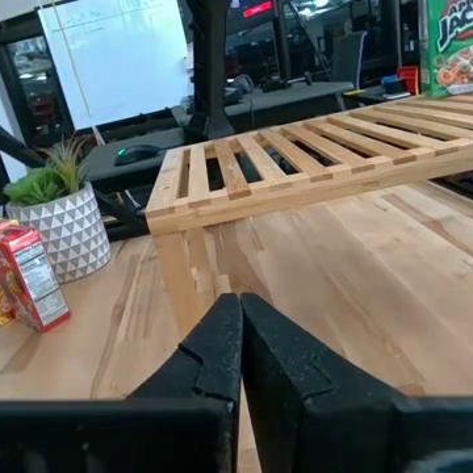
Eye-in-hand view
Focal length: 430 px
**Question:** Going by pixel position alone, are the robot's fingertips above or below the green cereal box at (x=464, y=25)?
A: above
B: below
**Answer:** B

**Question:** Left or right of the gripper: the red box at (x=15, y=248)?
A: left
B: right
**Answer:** A

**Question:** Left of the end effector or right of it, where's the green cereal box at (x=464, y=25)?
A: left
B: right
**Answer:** B

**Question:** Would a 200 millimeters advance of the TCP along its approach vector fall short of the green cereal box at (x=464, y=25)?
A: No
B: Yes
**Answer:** B

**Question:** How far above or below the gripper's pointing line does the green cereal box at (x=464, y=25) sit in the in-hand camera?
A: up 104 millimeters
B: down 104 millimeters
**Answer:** A

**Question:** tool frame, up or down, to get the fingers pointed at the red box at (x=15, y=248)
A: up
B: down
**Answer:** B

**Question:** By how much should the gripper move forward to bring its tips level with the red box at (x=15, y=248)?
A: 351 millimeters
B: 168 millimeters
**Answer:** A

